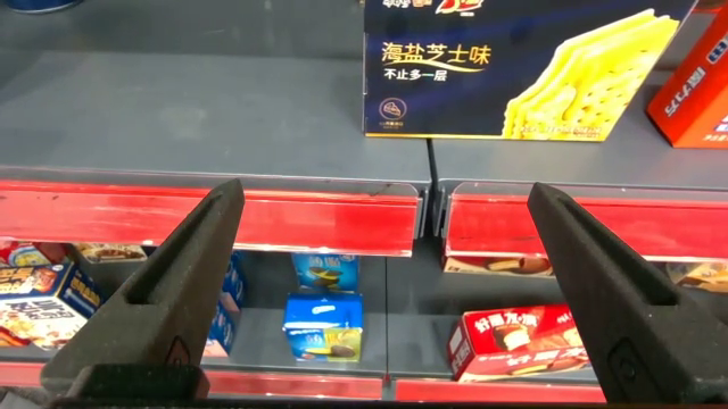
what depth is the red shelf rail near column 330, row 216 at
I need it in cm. 22.7 centimeters
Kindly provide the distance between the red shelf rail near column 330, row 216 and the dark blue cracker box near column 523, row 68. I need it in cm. 13.9 centimeters
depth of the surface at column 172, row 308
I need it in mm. 76 millimeters
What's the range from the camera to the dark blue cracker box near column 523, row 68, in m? 0.209 meters
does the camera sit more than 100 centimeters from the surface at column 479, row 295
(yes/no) No
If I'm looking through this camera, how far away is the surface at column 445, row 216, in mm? 226 millimeters
